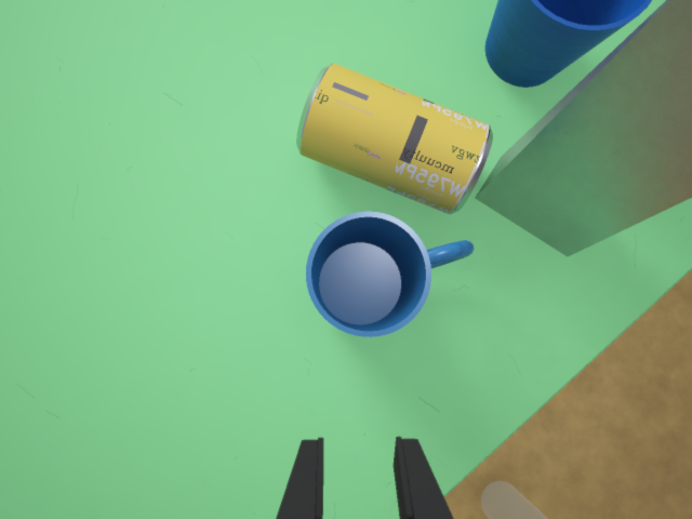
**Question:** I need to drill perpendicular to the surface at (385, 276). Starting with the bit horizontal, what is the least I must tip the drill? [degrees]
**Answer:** 90

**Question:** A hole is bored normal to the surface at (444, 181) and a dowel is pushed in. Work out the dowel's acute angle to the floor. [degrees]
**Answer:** 48

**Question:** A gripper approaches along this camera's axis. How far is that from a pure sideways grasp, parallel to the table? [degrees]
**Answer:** 83

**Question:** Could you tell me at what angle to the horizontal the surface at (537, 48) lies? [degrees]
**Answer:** 82

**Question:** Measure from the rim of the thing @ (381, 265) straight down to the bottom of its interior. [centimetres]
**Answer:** 8.3

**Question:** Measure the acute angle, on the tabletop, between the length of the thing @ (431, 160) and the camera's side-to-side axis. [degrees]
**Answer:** 22

